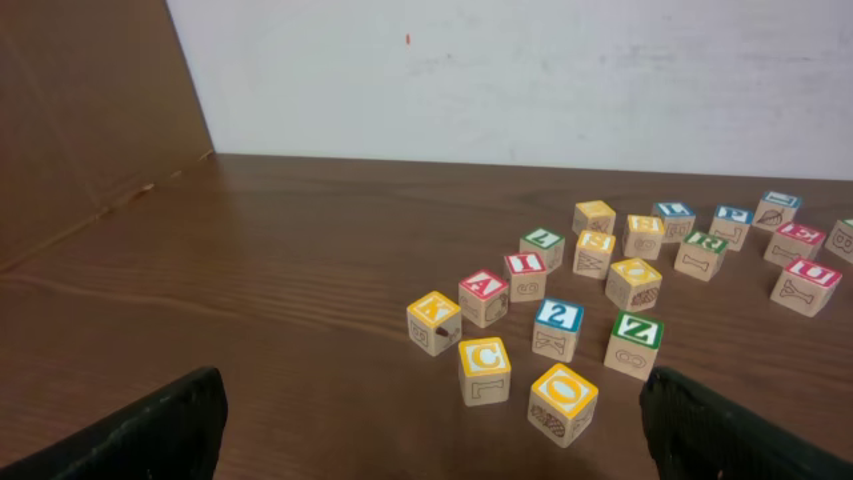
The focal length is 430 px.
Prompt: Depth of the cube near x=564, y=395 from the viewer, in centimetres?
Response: Maybe 25.2 centimetres.

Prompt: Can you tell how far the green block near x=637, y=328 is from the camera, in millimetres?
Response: That's 293 millimetres.

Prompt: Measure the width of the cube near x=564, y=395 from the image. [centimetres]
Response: Maybe 4.0 centimetres.

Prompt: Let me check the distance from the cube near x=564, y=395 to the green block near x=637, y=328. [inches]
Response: Best guess: 3.2 inches.

